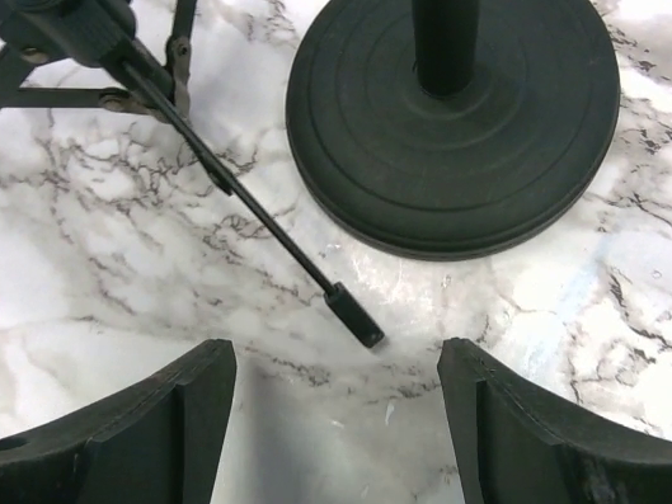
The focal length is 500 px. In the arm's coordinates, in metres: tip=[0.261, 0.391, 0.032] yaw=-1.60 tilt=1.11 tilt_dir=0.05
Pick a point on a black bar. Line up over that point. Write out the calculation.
Black bar: pixel (446, 4)
Spot straight below the gripper: (347, 357)
Error right in the image ≈ 0.036 m
Error up in the image ≈ 0.074 m
Image right, in the arm's axes = (cos(yaw), sin(yaw)) = (cos(-1.60), sin(-1.60)) = (-0.029, -1.000)
Image up, in the arm's axes = (-sin(yaw), cos(yaw)) = (1.000, -0.029)
Move = error right · image right + error up · image up = 0.036 · (-0.029, -1.000) + 0.074 · (1.000, -0.029) = (0.073, -0.038) m
Goal = tip + move = (0.261, 0.391) + (0.073, -0.038) = (0.334, 0.353) m
Distance to move = √(0.073² + (-0.038)²) = 0.082 m
Lined up already (within 0.02 m)? 0.082 ≥ 0.02, so no
